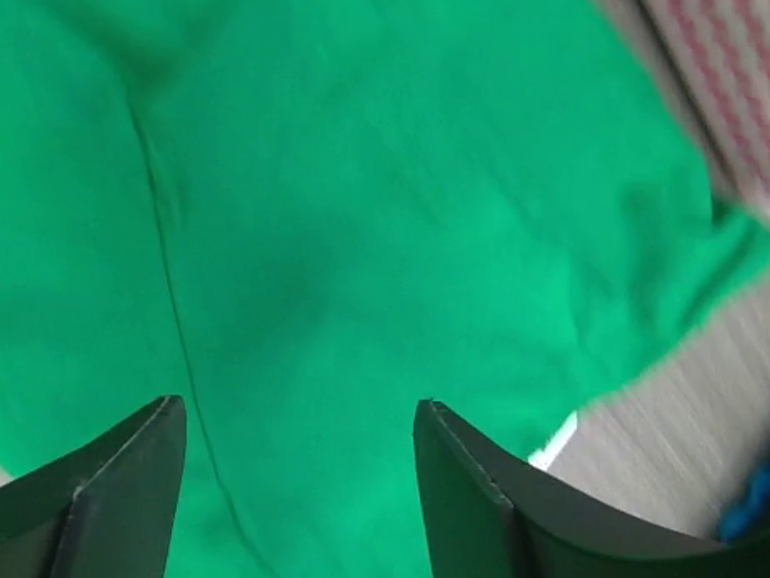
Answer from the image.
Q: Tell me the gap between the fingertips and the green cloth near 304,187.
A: 7.5 cm
